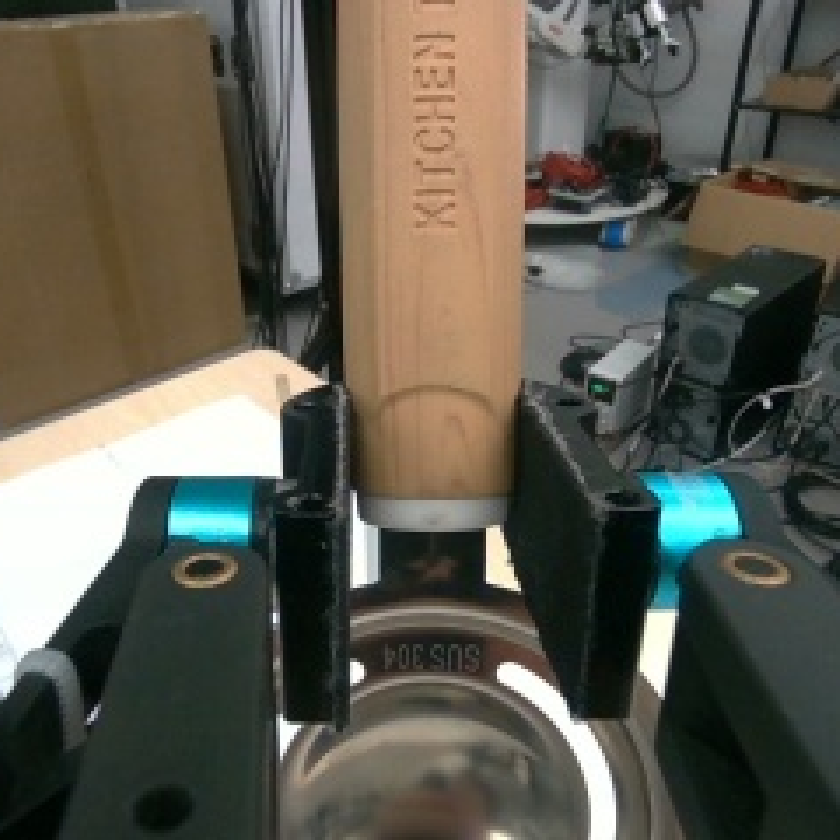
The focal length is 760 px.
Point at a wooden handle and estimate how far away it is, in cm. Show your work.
Location: (428, 50)
Edges: (344, 266), (519, 266)
Span in the image = 519 - 344 = 175 px
Real span ≈ 2.3 cm
Depth = focal length × real span / span in the image = 760 × 2.3 / 175 = 10.0 cm
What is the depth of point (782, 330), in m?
1.58
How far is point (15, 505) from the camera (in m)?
0.57
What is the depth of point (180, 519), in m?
0.08
